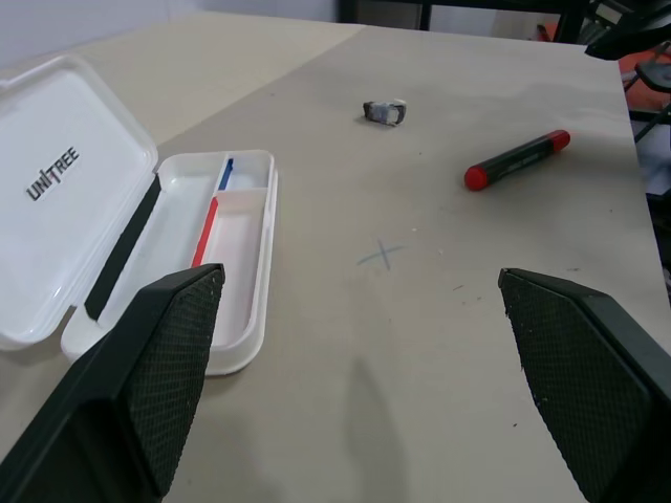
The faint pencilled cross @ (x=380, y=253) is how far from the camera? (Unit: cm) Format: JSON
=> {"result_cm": 25.3}
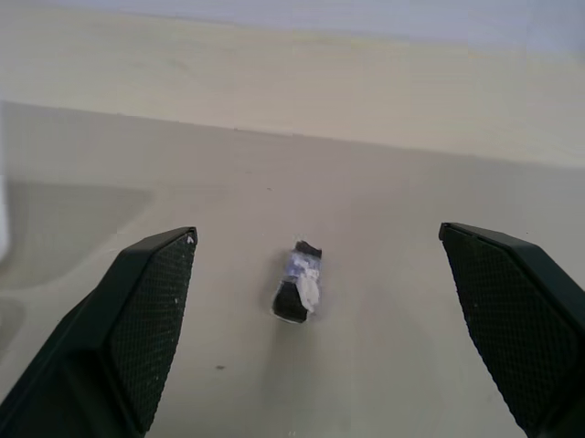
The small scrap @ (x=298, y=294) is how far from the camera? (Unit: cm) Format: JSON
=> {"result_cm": 16.8}
